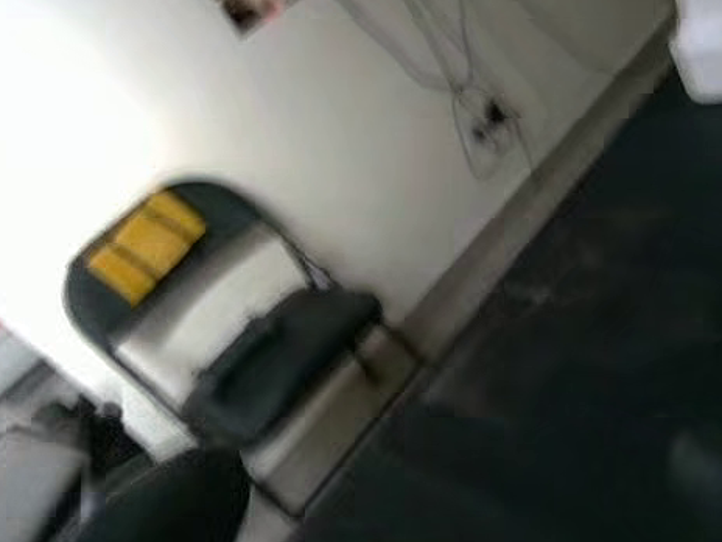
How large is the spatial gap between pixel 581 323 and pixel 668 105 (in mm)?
195

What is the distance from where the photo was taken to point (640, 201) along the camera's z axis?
0.356 m

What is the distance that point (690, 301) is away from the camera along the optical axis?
0.284 metres

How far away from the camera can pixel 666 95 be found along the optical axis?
423mm

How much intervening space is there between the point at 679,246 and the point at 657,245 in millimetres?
12

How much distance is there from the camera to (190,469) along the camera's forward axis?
8.9 cm

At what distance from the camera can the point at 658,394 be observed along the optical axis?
10.16 inches

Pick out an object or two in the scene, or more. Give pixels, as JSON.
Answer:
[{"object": "folding chair", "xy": [235, 341]}]

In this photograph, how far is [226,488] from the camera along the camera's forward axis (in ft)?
0.303

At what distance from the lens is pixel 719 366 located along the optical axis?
9.88 inches

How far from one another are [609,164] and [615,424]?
204 millimetres

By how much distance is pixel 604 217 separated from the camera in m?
0.365

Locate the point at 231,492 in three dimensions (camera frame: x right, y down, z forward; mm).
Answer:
(-19, 33, 93)

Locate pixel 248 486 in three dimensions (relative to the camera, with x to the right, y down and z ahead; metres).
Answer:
(-0.022, 0.042, 0.123)
